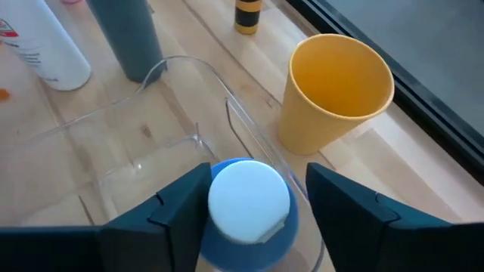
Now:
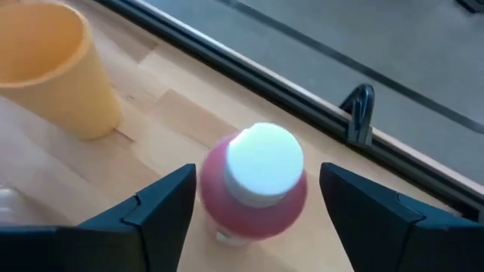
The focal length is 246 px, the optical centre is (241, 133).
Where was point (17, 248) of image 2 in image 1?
on the gripper
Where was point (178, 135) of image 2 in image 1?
[375, 176]
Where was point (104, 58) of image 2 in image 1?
hidden
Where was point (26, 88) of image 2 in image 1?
[347, 120]
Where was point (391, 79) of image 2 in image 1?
out of view
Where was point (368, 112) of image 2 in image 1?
out of view
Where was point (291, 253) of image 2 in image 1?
out of view
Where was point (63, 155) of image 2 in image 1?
[273, 158]
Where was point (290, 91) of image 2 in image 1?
out of view
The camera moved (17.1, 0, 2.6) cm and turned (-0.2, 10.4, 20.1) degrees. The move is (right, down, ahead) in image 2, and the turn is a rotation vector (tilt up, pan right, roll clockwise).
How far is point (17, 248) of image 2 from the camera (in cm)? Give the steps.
In image 1: it moves with the camera, so can't triangulate
Estimated depth ~ 3.3 cm
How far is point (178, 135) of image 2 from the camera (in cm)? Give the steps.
In image 1: (375, 176)
Lens distortion: small
Corrected for the turn = (375, 176) rotated by (0.2, -10.4, -20.1) degrees = (328, 134)
Parallax in x = 328 - 178 = 150 px
Pixels from centre = 328 - 241 = 87 px
Depth = (focal length * move right - pixels from centre * move ahead) / parallax = (246 * 17.1 - 87 * 2.6) / 150 = (4206.6 - 226.2) / 150 = 3980.4 / 150 = 26.5 cm
